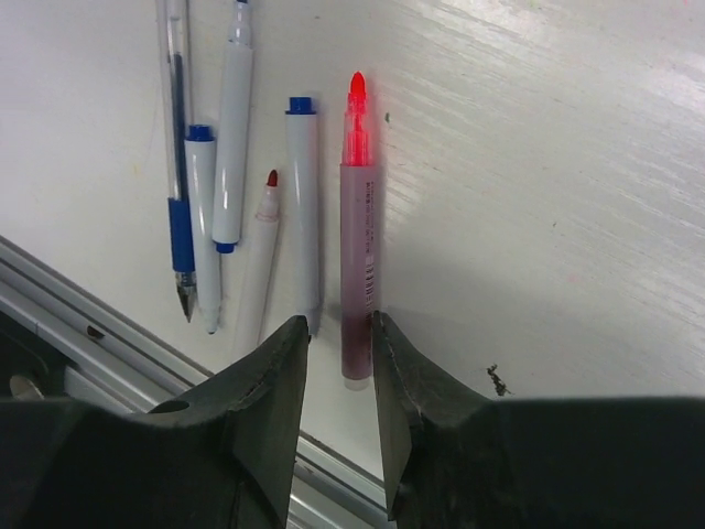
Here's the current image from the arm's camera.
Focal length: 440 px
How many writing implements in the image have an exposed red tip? Two
depth from camera for the uncapped pink pen located at [360, 243]
Use cm. 13.9
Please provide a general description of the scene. Several pens and markers lie on a white, scuffed surface with a metallic edge. The dark jaws of a gripper extend from the bottom of the image, positioned near the lower end of a pink writing implement. The other writing implements, mostly white or with blue parts, lie to its left.
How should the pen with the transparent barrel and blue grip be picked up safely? Grasp it by the barrel, avoiding the point.
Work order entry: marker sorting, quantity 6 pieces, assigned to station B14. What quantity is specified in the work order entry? The specified quantity is 6 pieces.
